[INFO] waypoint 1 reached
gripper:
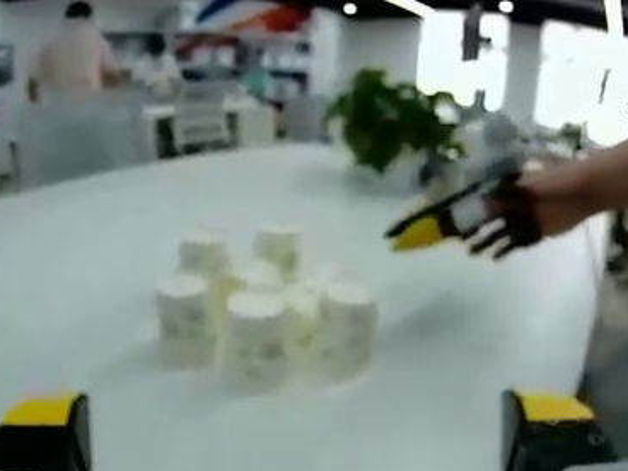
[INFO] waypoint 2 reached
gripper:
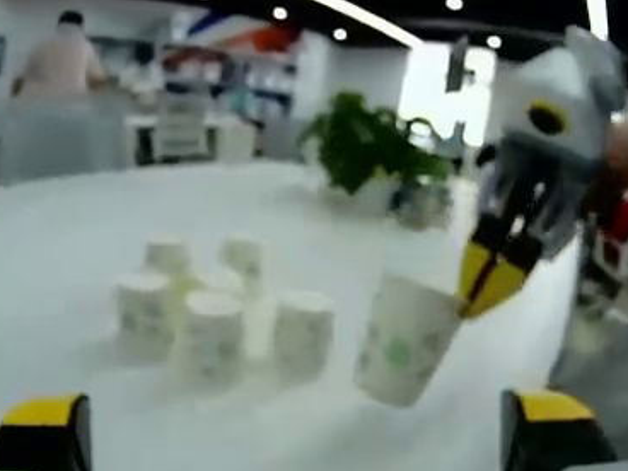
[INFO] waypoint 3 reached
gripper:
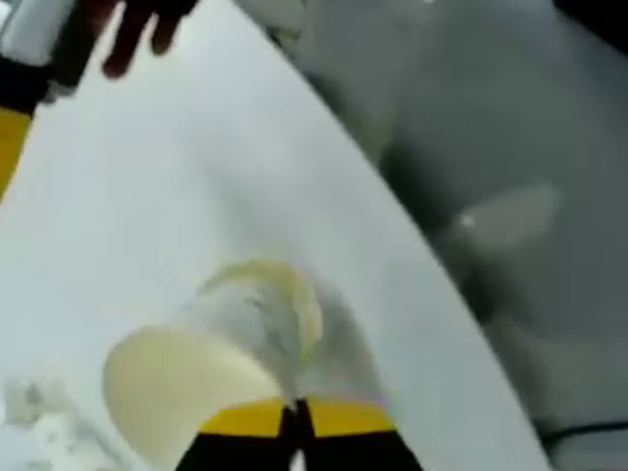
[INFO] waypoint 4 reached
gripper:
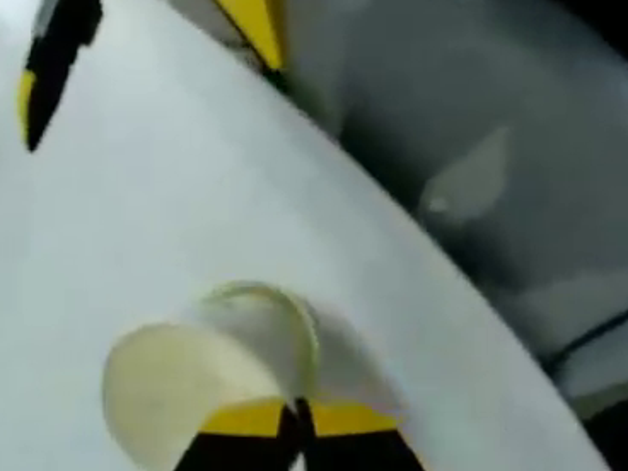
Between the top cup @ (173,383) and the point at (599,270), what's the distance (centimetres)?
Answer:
25.5 centimeters
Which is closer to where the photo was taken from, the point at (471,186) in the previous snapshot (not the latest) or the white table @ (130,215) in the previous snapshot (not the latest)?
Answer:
the point at (471,186) in the previous snapshot (not the latest)
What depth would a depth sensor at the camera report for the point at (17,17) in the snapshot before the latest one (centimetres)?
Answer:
7.4 centimeters
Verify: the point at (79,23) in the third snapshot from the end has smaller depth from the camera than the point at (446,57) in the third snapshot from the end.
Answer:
yes
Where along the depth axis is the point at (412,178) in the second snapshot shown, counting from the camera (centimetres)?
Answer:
90.7 centimeters
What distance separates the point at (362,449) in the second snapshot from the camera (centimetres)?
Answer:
26.8 centimeters
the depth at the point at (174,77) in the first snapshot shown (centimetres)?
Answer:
380.9 centimeters
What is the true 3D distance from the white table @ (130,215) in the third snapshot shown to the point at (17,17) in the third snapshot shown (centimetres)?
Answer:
26.5 centimeters
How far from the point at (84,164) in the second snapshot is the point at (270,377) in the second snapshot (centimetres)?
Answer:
97.8 centimeters
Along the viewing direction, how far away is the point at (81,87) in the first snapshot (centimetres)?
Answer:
187.0 centimeters
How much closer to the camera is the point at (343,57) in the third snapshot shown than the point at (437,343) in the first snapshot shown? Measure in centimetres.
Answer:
10.6 centimeters
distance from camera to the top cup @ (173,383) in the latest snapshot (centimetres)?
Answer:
10.0 centimeters
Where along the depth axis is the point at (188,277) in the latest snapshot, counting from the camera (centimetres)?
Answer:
28.8 centimeters
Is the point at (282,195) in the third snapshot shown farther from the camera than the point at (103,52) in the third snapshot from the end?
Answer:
no
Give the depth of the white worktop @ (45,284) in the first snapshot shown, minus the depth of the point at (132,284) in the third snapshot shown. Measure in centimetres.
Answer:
12.2 centimeters
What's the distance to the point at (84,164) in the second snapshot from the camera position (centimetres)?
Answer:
95.3 centimeters
